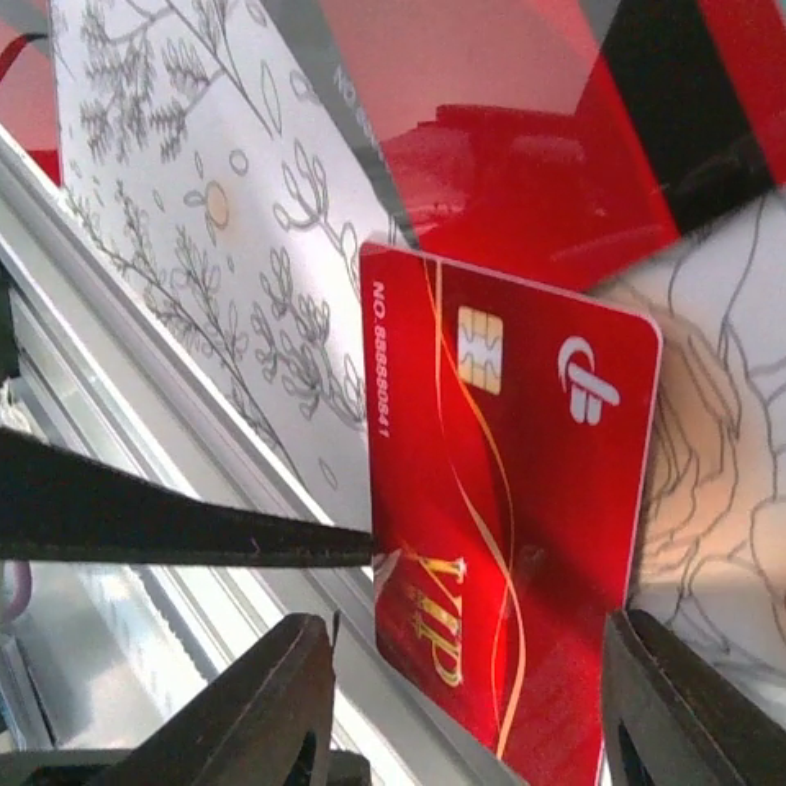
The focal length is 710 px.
If this picture were projected onto a screen, which side would the red card near (513, 367) be on for the audience in front: left or right?
Right
Which way should a virtual pan shift the view, left or right, so that the red card near (513, 367) drifts toward the edge?
Left
